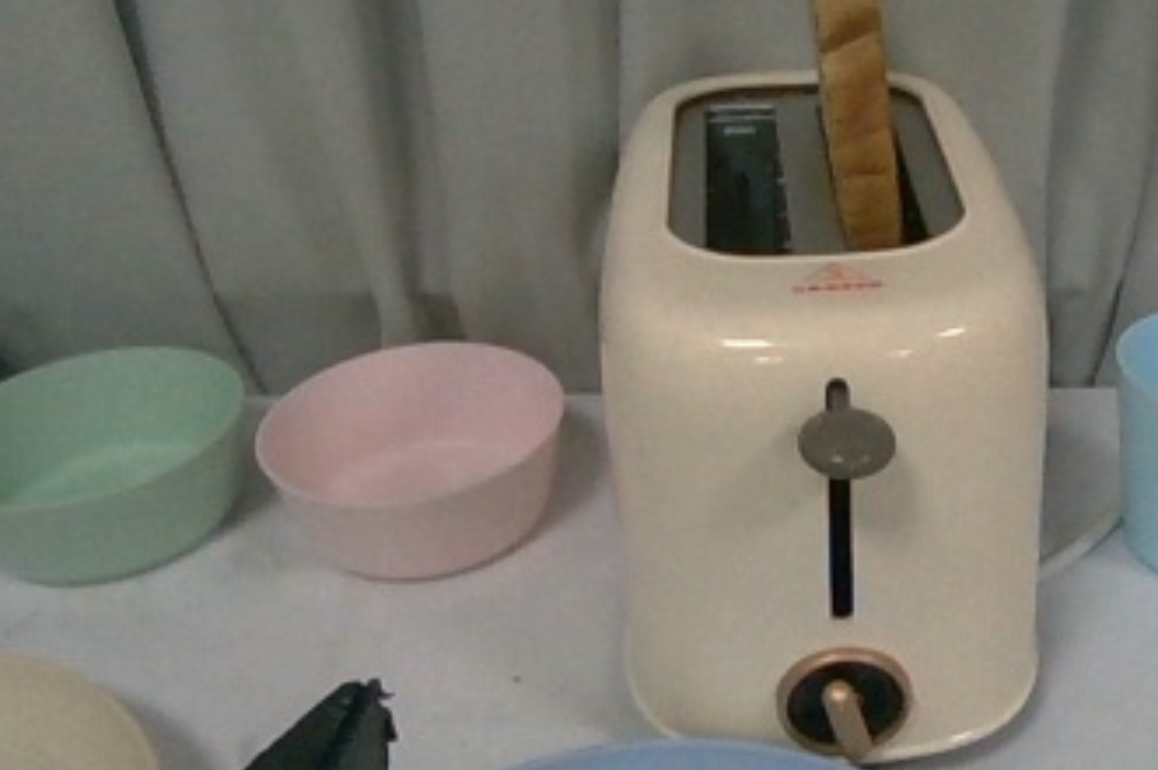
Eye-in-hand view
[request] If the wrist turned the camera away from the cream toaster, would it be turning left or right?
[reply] left
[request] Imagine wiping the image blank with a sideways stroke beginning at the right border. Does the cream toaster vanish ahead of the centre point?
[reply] yes
